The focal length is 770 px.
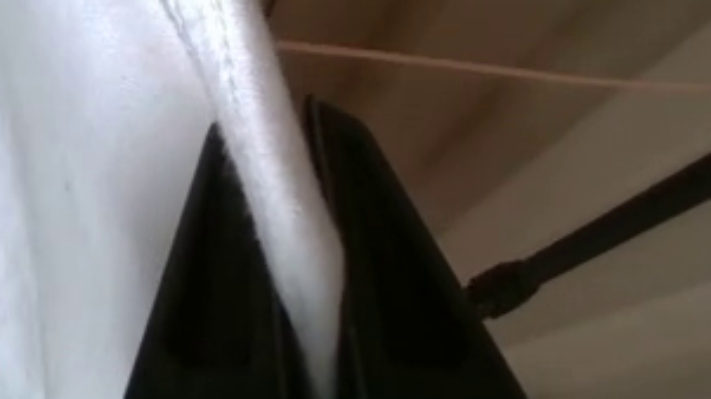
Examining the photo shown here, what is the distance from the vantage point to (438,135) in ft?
3.547

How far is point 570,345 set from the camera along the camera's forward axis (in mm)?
1155

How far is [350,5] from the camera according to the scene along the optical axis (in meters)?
1.013

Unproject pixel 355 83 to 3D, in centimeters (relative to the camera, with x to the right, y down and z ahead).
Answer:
(-0.2, -17.0, 112.4)

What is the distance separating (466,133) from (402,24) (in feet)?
0.557

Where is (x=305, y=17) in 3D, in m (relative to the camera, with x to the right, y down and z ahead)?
(-0.072, -0.263, 1.091)

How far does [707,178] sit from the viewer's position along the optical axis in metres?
0.394

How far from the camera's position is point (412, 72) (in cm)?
102.1

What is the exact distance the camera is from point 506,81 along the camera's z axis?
92.8 centimetres

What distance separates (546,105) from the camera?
2.985ft

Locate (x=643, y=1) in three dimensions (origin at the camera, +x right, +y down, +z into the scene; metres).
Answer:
(0.262, -0.185, 0.743)

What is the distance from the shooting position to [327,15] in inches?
41.77

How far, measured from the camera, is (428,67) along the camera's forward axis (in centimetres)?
99.8

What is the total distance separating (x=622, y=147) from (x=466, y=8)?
229 millimetres
